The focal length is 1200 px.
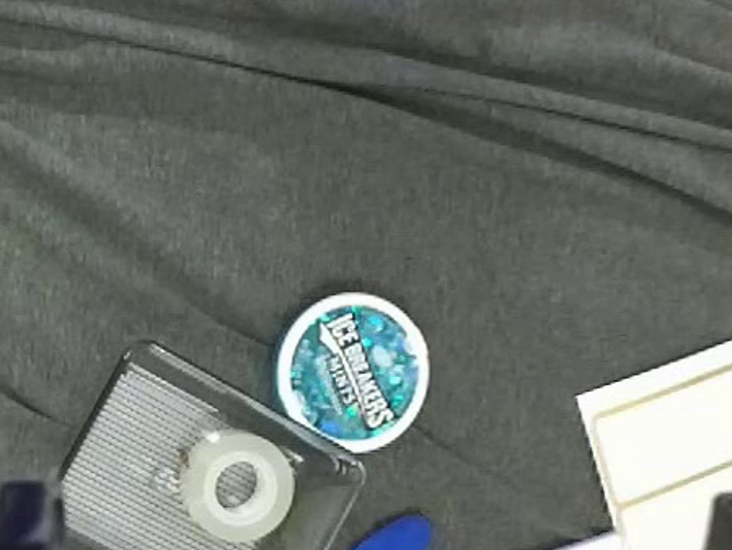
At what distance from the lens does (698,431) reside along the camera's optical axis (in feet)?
2.203

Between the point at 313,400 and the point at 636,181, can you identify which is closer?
the point at 313,400

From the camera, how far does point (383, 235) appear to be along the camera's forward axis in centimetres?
61.6

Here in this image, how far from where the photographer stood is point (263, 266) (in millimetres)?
596

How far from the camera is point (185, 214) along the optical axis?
0.583 metres

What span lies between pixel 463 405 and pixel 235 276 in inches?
5.41

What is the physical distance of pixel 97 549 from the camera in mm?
560

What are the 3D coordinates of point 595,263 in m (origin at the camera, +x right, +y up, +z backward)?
(0.117, 0.004, -0.654)

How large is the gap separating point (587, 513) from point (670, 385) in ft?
0.266

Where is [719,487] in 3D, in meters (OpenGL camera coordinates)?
(0.188, -0.116, -0.676)

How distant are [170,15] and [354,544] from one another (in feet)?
0.901

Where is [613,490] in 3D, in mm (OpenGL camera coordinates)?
(129, -115, -654)

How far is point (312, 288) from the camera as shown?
1.982ft

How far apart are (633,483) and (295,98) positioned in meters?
0.271

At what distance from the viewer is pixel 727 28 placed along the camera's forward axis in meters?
0.671

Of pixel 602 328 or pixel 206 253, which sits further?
pixel 602 328

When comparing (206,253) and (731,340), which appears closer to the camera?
(206,253)

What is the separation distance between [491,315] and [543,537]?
0.119 m

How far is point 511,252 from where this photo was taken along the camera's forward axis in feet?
2.095

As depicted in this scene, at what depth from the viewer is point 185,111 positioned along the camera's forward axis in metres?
0.583

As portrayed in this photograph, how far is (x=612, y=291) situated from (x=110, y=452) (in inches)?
10.89
